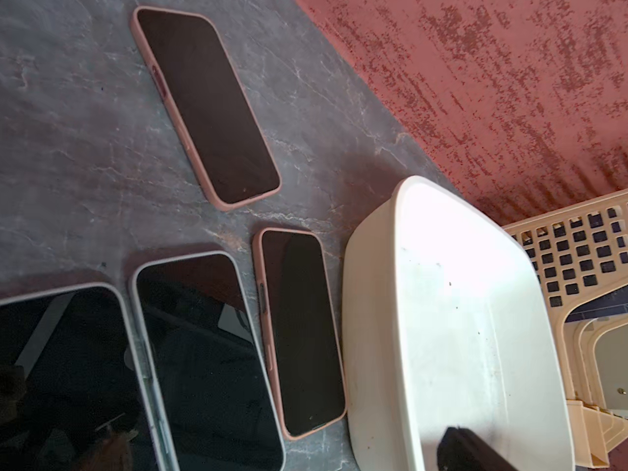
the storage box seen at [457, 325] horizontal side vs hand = right
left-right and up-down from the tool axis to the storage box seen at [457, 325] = right 9.0 inches / down 7.4 inches
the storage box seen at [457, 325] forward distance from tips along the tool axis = 11.7 inches
